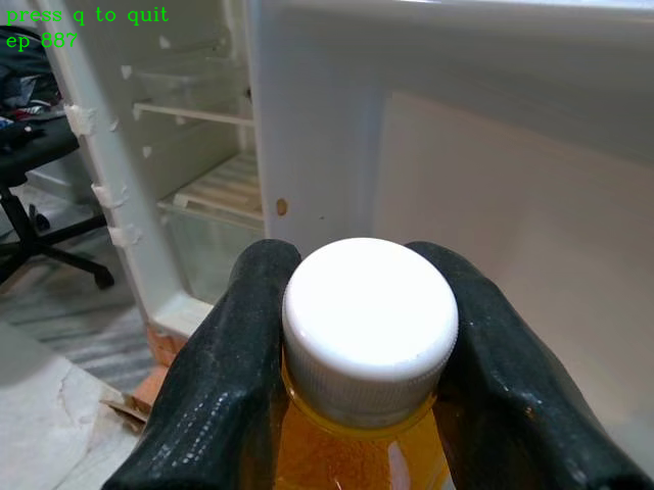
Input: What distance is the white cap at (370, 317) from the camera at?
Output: 63 millimeters
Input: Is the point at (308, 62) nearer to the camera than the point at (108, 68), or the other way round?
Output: The point at (308, 62)
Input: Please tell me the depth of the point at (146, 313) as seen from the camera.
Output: 800 millimeters
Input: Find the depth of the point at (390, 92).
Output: 272 millimeters
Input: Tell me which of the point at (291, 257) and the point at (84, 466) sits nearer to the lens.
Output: The point at (291, 257)
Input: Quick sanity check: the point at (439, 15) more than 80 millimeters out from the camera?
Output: Yes
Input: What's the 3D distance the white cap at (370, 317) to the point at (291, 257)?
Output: 24 millimeters
